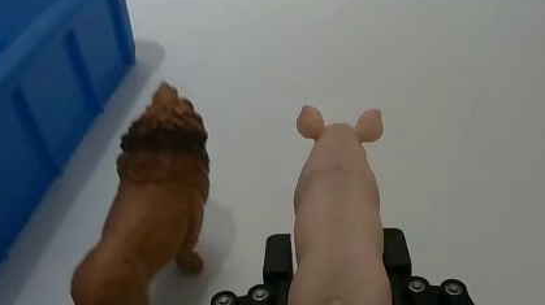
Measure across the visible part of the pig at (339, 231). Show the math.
Real span ≈ 2.6 cm
Opposite edges: (294, 231), (381, 231)
Span in the image = 381 − 294 = 87 px
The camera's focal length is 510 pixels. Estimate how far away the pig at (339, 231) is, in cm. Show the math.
Depth = focal length × real span ÷ span in the image = 510 × 2.6 ÷ 87 = 15.2 cm
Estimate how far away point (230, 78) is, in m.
0.319
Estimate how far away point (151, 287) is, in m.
0.211
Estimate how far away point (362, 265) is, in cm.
14.3
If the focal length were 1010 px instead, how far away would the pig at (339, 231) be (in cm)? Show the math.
Depth = focal length × real span ÷ span in the image = 1010 × 2.6 ÷ 87 = 30.2 cm
